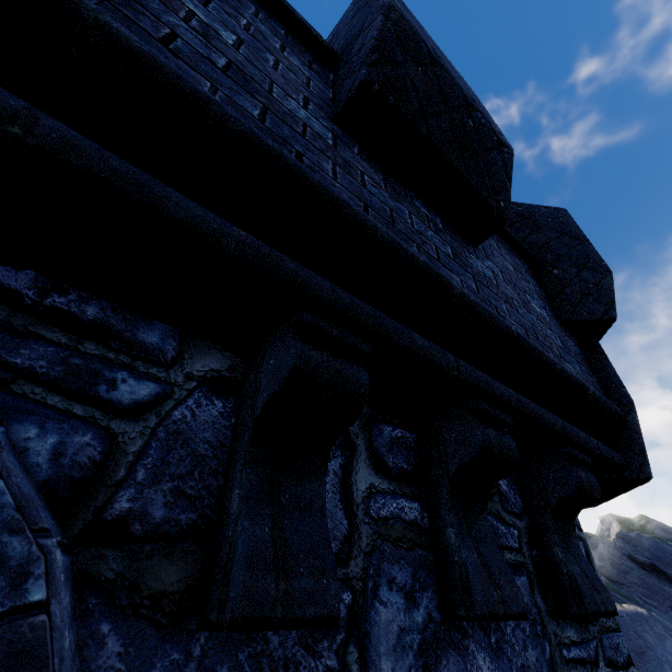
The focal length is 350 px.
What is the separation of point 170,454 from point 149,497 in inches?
4.9

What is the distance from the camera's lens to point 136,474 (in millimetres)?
961

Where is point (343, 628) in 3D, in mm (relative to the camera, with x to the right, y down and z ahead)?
(23, 939, 1115)

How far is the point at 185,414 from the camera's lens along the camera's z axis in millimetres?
1128

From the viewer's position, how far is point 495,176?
2.40 meters

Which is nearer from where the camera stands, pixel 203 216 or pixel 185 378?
pixel 203 216

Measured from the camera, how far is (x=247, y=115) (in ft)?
4.37

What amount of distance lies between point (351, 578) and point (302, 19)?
3.03m

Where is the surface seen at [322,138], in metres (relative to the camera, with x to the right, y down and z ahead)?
(-0.07, -0.96, 1.70)

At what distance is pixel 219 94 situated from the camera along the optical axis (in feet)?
4.17

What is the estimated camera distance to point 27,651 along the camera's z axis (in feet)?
2.11

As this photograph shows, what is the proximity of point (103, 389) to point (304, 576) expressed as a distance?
768 millimetres

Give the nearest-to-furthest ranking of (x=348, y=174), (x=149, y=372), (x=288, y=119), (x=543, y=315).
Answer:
(x=149, y=372)
(x=288, y=119)
(x=348, y=174)
(x=543, y=315)

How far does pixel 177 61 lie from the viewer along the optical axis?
1198mm

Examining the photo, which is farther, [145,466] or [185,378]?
[185,378]

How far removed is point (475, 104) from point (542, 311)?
173cm

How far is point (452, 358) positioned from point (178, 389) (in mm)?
1136

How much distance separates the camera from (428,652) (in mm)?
1269

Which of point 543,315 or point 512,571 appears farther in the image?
point 543,315

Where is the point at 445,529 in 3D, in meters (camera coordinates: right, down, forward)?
(0.48, 0.84, 1.52)

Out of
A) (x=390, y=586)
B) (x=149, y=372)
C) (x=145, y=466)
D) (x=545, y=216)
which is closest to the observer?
(x=145, y=466)

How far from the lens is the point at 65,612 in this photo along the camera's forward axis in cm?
71

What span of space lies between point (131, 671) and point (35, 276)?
3.46ft
